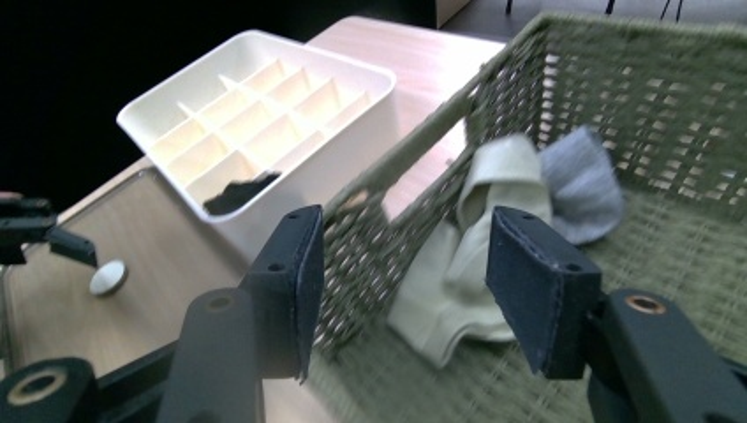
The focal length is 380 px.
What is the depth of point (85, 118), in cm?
106.1
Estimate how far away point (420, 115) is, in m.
0.411
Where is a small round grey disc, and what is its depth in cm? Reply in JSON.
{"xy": [110, 275], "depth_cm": 36.8}
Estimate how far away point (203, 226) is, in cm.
38.5
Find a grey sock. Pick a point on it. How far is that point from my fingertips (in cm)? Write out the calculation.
Where the fingertips would meet: at (402, 232), depth ~ 11.2 cm
Grey sock: at (576, 163), depth ~ 24.0 cm
Forward = object depth - fingertip depth = 24.0 - 11.2 = 12.8 cm
Right of the fingertips ~ 12.0 cm
Down from the fingertips ~ -3.6 cm
Total distance = sqrt(forward**2 + right**2 + down**2) = sqrt(12.8**2 + 12.0**2 + (-3.6)**2) = 17.9 cm
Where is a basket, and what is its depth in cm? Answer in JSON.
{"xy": [638, 78], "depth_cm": 23.5}
